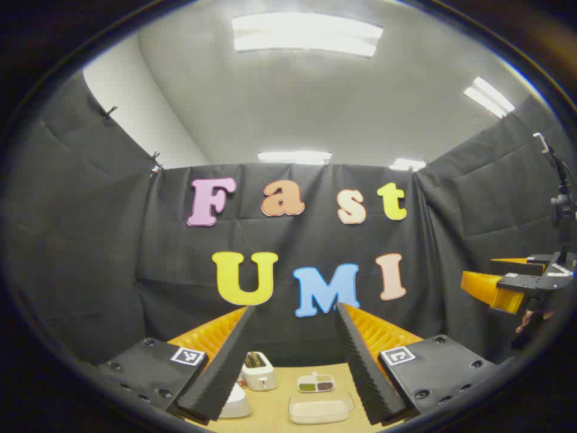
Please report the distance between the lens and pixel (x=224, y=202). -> Approx. 113.2 centimeters
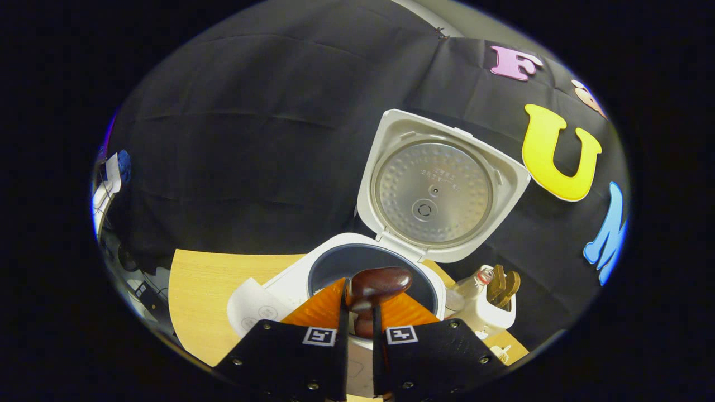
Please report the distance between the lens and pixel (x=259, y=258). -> Approx. 51.0 centimeters
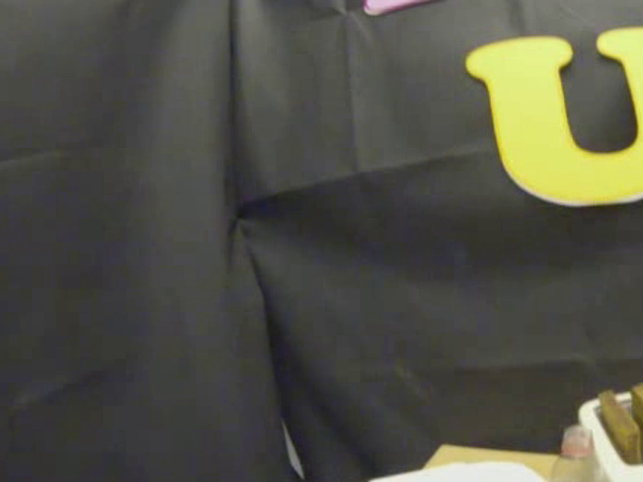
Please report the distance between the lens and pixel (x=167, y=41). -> Approx. 96.4 centimeters
